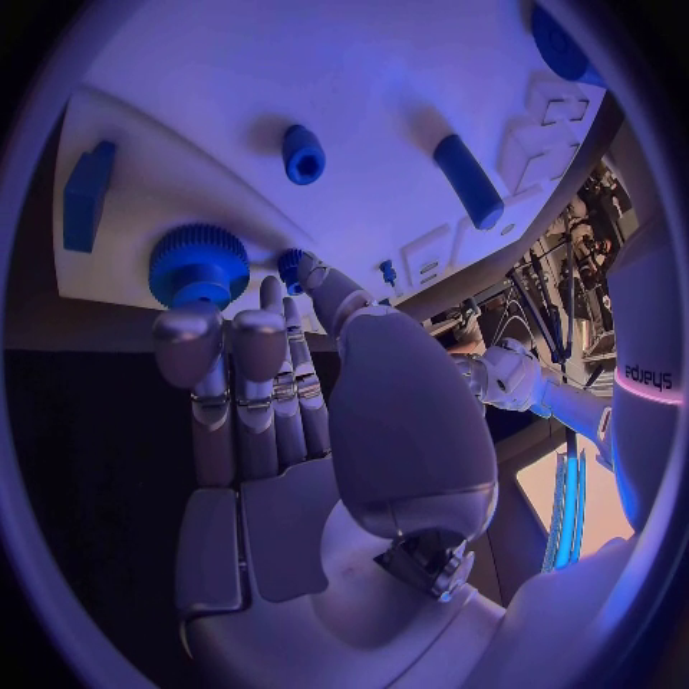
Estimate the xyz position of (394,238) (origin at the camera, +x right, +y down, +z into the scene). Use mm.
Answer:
(46, -71, 151)

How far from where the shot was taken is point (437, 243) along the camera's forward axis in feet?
0.535

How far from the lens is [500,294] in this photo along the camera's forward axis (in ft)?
3.713

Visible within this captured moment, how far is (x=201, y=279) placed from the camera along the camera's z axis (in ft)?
0.272

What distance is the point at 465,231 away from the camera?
0.157 meters

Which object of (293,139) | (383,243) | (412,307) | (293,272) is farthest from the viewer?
(412,307)

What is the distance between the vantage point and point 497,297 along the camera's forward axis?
3.834 feet

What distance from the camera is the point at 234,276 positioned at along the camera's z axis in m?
0.103

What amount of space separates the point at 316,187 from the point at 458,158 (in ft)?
0.218

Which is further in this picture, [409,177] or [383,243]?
[383,243]

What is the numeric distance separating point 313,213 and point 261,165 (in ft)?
0.118

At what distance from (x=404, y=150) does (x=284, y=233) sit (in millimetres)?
75

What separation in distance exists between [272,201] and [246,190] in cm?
1.5

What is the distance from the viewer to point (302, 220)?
9.0cm

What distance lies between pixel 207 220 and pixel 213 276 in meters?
0.024

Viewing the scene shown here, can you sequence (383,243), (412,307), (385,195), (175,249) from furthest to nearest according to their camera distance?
(412,307) > (383,243) > (385,195) > (175,249)

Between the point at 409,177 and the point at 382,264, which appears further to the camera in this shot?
the point at 382,264

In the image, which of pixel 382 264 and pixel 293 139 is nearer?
pixel 293 139

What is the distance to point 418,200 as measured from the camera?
0.352 ft

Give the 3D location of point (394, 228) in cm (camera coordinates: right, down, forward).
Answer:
(4.2, -7.1, 13.6)

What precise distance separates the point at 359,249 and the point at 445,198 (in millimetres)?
75

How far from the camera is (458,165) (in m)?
0.063

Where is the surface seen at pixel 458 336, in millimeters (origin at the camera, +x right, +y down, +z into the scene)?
(1205, -63, 1737)
